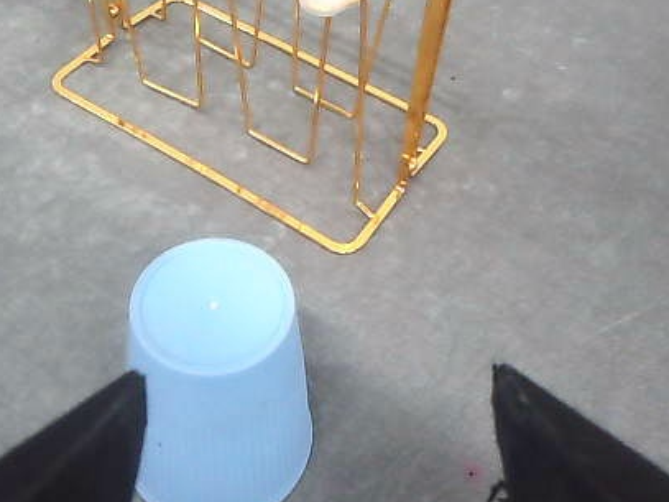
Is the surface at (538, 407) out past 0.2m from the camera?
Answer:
no
